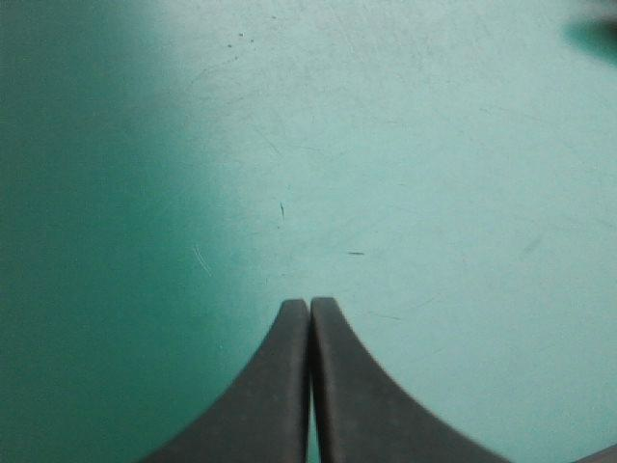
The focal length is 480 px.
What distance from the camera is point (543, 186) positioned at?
0.939 ft

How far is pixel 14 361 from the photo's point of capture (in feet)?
0.792

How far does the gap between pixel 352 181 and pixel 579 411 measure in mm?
164

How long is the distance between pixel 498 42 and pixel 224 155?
210mm

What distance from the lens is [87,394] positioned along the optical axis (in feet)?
0.768

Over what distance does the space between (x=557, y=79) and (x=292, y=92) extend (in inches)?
7.04

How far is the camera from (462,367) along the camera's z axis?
0.239 metres

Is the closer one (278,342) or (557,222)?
(278,342)

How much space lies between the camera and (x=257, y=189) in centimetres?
28.7

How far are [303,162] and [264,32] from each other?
115 millimetres

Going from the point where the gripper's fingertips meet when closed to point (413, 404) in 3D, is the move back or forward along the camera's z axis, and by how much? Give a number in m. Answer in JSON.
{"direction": "back", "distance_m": 0.048}

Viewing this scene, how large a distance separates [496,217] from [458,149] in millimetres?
50

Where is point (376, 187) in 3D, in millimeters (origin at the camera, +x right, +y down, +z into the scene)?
(43, -12, 287)

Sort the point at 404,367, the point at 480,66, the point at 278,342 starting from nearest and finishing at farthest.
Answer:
the point at 278,342 → the point at 404,367 → the point at 480,66

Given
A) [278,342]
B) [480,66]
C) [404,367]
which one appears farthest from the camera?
[480,66]

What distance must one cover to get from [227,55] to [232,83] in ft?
0.086

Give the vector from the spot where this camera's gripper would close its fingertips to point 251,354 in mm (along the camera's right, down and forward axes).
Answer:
(-29, 43, 122)

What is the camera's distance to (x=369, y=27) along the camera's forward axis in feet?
1.143

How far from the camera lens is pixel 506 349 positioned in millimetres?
243

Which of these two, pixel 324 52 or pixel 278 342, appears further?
pixel 324 52

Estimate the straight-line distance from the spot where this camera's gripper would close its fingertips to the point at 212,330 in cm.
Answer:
14.0

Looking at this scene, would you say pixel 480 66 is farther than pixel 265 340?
Yes

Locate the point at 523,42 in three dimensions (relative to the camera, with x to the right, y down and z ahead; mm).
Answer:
(155, -117, 340)

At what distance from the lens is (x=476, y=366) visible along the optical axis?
23.9 cm

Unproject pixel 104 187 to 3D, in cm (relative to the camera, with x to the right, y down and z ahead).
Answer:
(-12.0, -1.2, 28.8)

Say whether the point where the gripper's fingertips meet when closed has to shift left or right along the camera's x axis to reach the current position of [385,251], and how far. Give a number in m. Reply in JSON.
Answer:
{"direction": "right", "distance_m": 0.044}

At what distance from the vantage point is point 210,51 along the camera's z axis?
0.339 metres
